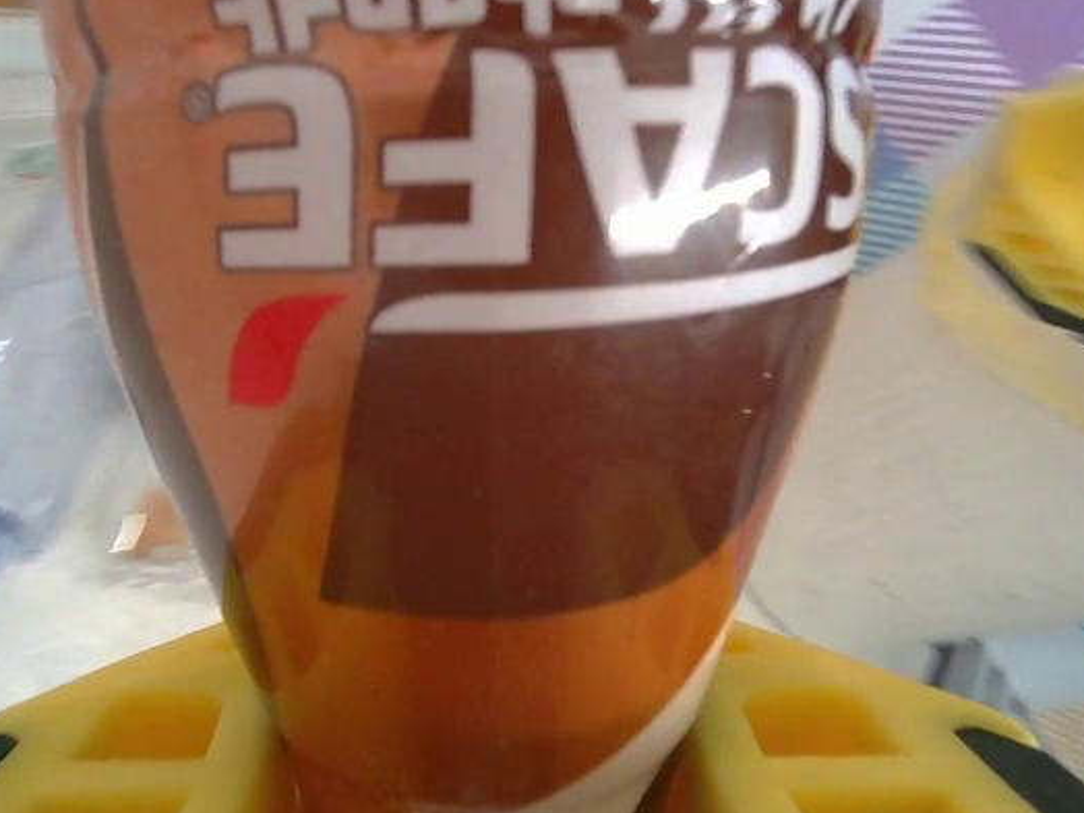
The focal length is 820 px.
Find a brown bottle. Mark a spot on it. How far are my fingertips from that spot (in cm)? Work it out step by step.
Where the fingertips would meet: pixel (481, 647), depth ≈ 9.3 cm
Brown bottle: pixel (466, 145), depth ≈ 4.8 cm
Ahead = object depth - fingertip depth = 4.8 - 9.3 = -4.5 cm
Right of the fingertips ≈ -0.1 cm
Down from the fingertips ≈ -4.7 cm
Total distance = √(ahead² + right² + down²) = √((-4.5)² + (-0.1)² + (-4.7)²) = 6.5 cm
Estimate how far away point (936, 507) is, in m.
0.422
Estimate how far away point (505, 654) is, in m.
0.054
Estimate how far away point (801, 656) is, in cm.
7.5
